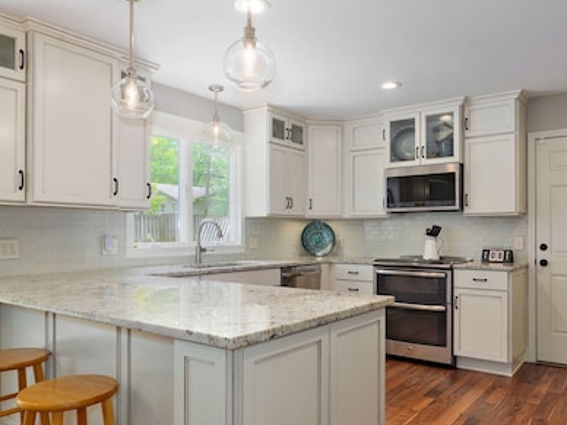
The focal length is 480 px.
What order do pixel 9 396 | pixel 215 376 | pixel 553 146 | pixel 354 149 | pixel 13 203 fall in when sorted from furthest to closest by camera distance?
1. pixel 354 149
2. pixel 553 146
3. pixel 13 203
4. pixel 9 396
5. pixel 215 376

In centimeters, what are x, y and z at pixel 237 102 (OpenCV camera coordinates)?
(-42, -102, 454)

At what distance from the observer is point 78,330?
2.12 metres

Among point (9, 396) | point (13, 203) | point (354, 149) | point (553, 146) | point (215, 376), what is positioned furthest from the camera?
point (354, 149)

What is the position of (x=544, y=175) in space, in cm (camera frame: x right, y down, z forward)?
(232, -32, 408)

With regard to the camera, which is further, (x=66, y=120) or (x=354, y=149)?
(x=354, y=149)

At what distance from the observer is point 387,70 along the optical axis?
11.7 feet

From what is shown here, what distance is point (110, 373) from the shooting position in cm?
195

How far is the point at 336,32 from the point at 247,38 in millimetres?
1241

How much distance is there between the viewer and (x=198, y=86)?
4043mm

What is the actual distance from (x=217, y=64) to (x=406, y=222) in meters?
2.54

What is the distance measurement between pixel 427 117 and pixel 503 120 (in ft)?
2.22

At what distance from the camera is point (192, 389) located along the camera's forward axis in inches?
53.7

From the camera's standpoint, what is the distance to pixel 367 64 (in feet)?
11.3

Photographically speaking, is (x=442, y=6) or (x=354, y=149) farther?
(x=354, y=149)

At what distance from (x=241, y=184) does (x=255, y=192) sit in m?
0.15

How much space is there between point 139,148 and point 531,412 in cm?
319

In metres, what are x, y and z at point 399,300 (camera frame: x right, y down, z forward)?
(1.06, 0.80, 4.22)

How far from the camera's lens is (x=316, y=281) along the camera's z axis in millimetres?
4576

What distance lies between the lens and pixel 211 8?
264 centimetres

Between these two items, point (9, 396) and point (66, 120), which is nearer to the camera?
point (9, 396)

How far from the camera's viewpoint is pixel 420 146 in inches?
174

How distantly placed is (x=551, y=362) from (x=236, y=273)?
9.40 ft
